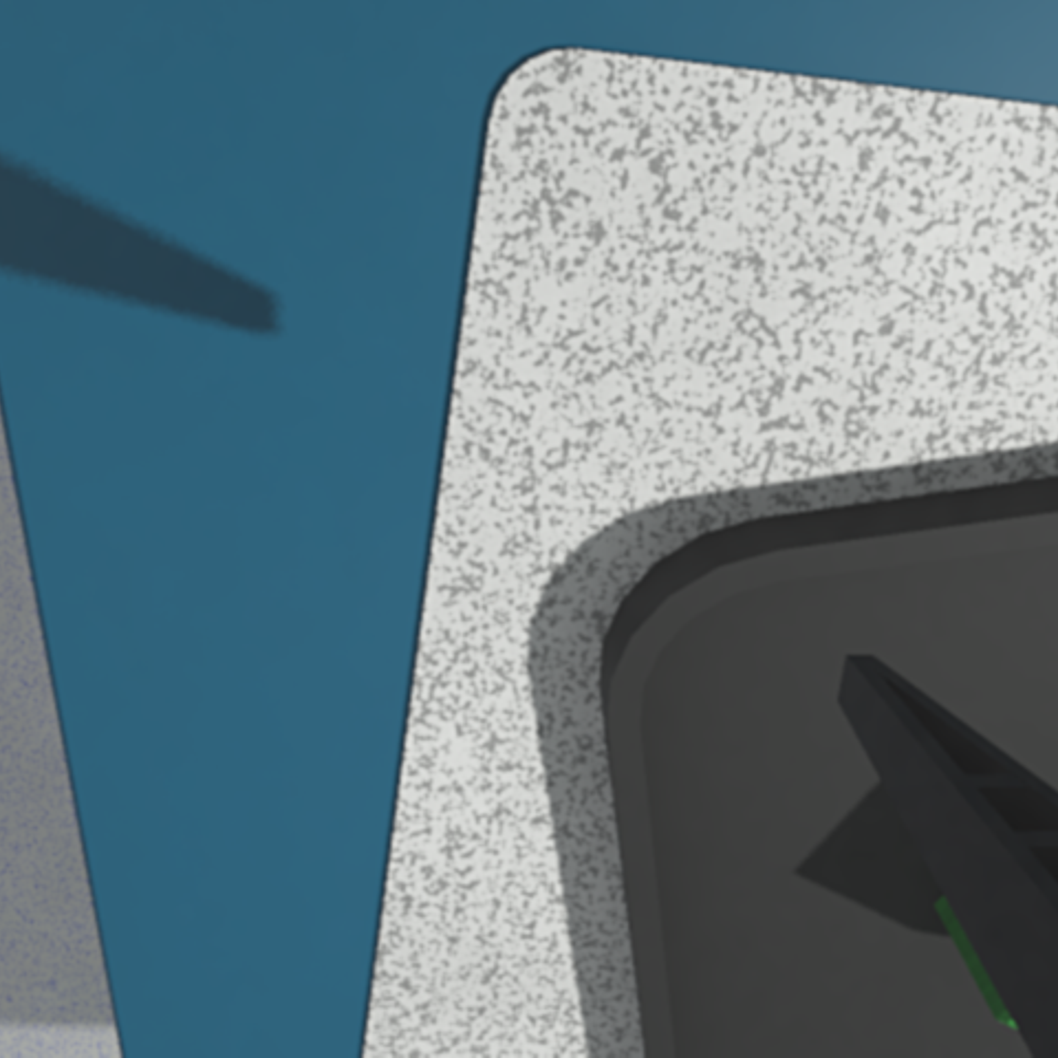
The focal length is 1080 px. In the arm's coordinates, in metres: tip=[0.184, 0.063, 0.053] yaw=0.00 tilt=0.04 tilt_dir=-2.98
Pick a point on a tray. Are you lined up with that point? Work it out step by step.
Tray: at (1030, 653)
Going straight down, the gripper lands at: (427, 451)
Error right in the picture ~ 0.108 m
Error up in the picture ~ -0.037 m
Picture right, in the arm's axes = (cos(yaw), sin(yaw)) = (cos(0.00), sin(0.00)) = (1.000, 0.000)
Picture up, in the arm's axes = (-sin(yaw), cos(yaw)) = (0.000, 1.000)
Move = error right * picture right + error up * picture up = 0.108 * (1.000, 0.000) + (-0.037) * (0.000, 1.000) = (0.108, -0.037) m
Target = tip + move = (0.184, 0.063) + (0.108, -0.037) = (0.292, 0.026) m
Distance to move = sqrt(0.108**2 + (-0.037)**2) = 0.114 m
Lined up (within 0.02 m)? 0.114 >= 0.02, so no
